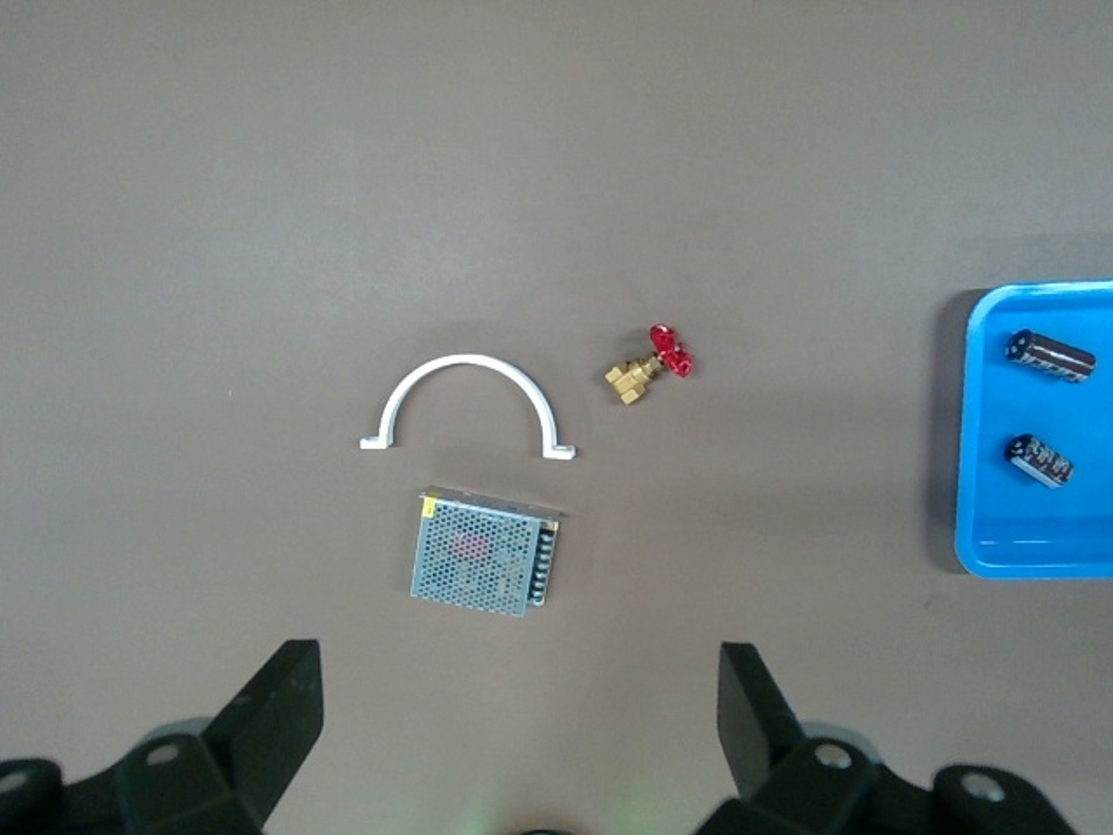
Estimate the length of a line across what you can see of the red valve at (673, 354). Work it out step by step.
True size ≈ 5.1 cm
Edges: (656, 326), (686, 376)
Size in the image = √((686 − 656)² + (376 − 326)²) = 58 px
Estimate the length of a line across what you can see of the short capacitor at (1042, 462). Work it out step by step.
True size ≈ 5.5 cm
Edges: (1011, 442), (1066, 479)
Size in the image = √((1066 − 1011)² + (479 − 442)²) = 66 px
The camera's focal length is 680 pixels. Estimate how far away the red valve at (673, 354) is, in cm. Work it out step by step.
Depth = focal length × true size ÷ size in the image = 680 × 5.1 ÷ 58 = 59.8 cm
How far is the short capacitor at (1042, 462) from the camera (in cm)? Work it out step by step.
Depth = focal length × true size ÷ size in the image = 680 × 5.5 ÷ 66 = 56.7 cm
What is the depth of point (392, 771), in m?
0.702
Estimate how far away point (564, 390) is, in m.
0.632
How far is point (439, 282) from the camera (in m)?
0.623
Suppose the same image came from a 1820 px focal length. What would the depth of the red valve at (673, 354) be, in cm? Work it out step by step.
Depth = focal length × true size ÷ size in the image = 1820 × 5.1 ÷ 58 = 160.0 cm
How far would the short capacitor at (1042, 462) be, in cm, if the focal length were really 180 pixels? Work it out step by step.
Depth = focal length × true size ÷ size in the image = 180 × 5.5 ÷ 66 = 15.0 cm
